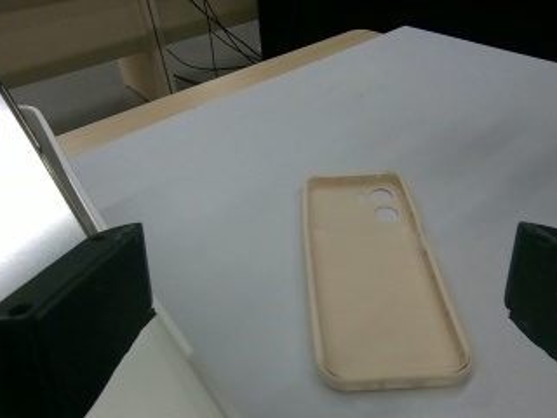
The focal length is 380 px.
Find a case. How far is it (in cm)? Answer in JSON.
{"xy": [382, 277], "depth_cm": 24.5}
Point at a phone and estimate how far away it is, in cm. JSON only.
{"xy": [7, 218], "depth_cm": 21.9}
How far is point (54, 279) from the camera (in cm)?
6.6
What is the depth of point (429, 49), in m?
0.536
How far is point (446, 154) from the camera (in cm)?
34.6
